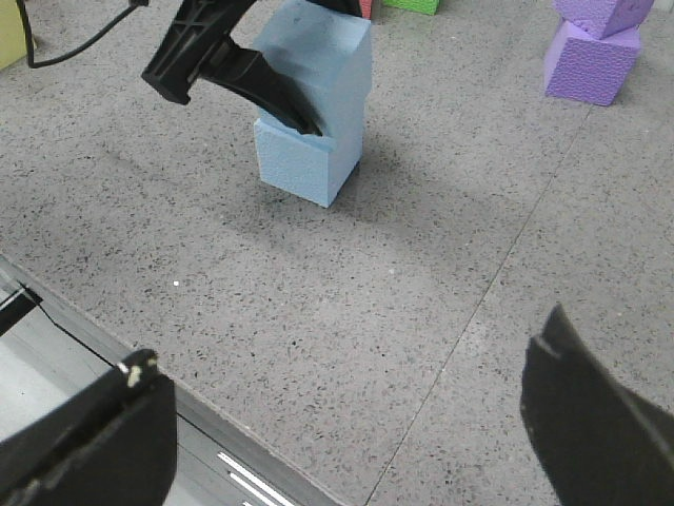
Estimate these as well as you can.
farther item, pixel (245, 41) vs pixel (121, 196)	pixel (245, 41)
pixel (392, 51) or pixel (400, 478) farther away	pixel (392, 51)
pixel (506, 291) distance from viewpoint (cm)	35.8
